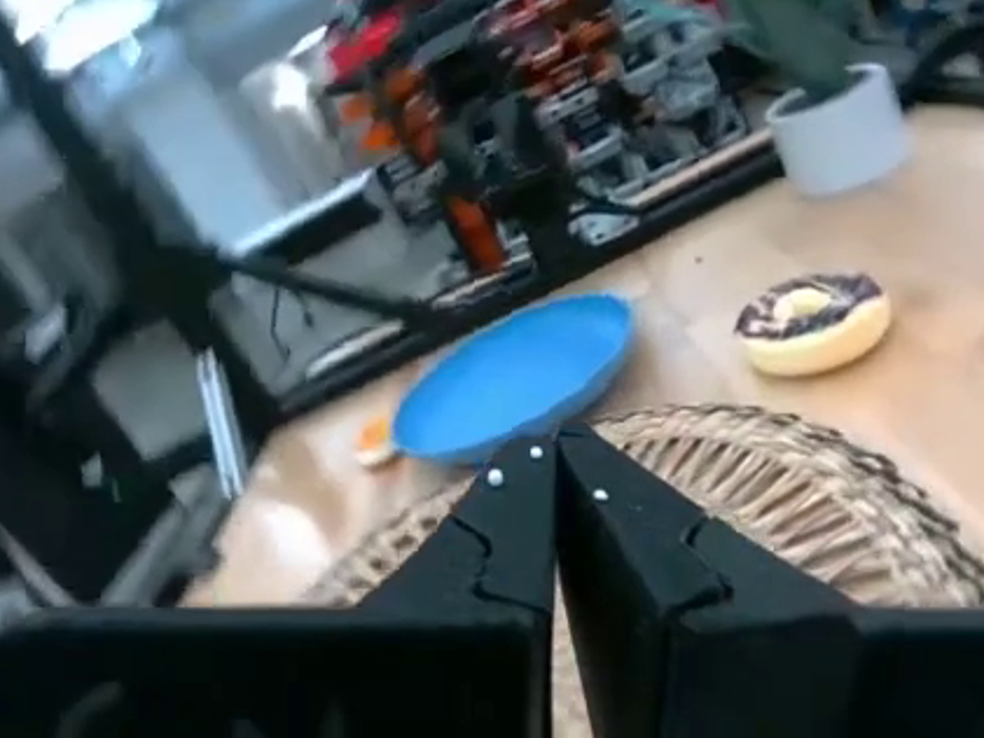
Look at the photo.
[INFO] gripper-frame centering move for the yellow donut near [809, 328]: 6.4 in to the right, 3.3 in down
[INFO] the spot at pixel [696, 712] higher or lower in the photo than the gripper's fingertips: lower
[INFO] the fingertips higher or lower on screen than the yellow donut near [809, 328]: lower
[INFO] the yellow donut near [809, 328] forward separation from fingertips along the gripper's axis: 11.1 in
